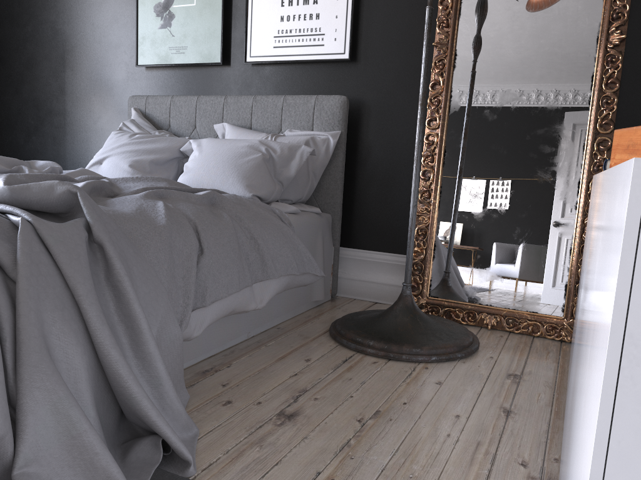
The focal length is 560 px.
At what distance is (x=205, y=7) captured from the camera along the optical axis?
3888mm

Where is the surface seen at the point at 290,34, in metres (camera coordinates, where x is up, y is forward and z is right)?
(1.42, 3.63, -0.19)

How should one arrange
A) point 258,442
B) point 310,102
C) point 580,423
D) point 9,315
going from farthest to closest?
1. point 310,102
2. point 258,442
3. point 9,315
4. point 580,423

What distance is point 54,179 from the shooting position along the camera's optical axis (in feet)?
8.72

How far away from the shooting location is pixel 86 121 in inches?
179

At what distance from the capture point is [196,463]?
159cm

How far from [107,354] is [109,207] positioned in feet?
2.79

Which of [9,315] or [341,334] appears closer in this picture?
[9,315]

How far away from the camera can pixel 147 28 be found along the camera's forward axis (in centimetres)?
412

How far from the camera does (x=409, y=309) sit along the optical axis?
280 cm

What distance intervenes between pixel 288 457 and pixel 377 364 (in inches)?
35.6

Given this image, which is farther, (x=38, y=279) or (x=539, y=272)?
(x=539, y=272)

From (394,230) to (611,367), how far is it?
3.14 metres

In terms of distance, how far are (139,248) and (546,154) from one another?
2195mm

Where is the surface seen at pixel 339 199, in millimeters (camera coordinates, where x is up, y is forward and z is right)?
(331, 3523, 121)

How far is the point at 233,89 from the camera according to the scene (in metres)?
3.92

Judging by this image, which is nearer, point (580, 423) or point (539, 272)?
point (580, 423)

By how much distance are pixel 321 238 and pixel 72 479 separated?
86.8 inches

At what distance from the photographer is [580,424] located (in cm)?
68

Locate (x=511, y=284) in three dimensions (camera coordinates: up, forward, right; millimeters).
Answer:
(-187, 3082, 1058)

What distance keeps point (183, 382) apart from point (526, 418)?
1238 mm

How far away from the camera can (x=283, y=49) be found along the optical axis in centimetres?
366

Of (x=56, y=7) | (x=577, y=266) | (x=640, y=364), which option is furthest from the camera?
(x=56, y=7)
